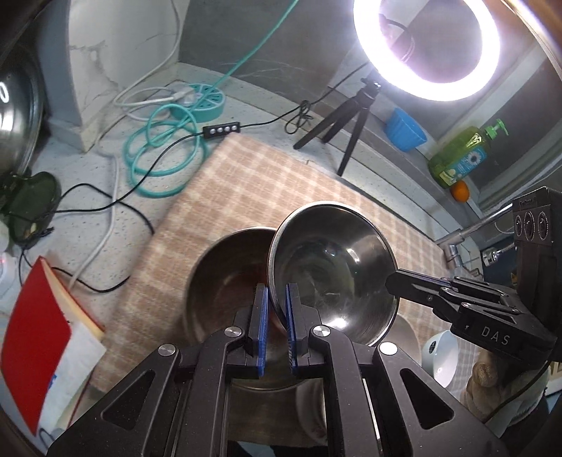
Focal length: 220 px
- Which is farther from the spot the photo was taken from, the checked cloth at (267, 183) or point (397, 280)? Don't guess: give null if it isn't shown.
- Given the checked cloth at (267, 183) and point (397, 280), the farther one from the lens is the checked cloth at (267, 183).
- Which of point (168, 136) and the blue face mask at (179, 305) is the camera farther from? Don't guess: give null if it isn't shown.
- null
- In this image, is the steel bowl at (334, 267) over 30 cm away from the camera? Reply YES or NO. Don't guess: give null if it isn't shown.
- NO
